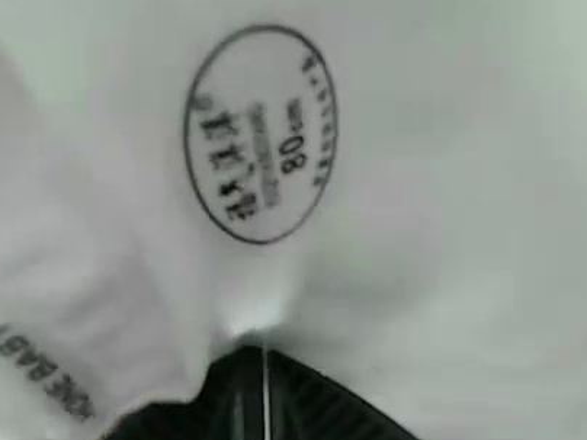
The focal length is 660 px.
What's the straight distance from point (239, 407) over to point (275, 404)? Give it in centimeters.
=> 0.8 centimeters
What's the depth to point (275, 404)?
A. 3.7 centimeters B. 14.7 centimeters C. 9.3 centimeters D. 5.8 centimeters
=> B
In this picture, how far from the camera is point (199, 376)?
A. 32.1 centimeters B. 65.5 centimeters C. 15.8 centimeters
=> C
Give me the direct distance from point (201, 356) to point (199, 376). Give it in centimeters.
=> 0.5 centimeters
Estimate the distance between the camera and point (143, 382).
A. 6.4 centimeters B. 15.9 centimeters C. 10.1 centimeters
=> B
Estimate the extra distance from the camera to point (345, 356) compared with point (272, 360).
A. 4.4 centimeters B. 2.5 centimeters C. 1.4 centimeters
=> B
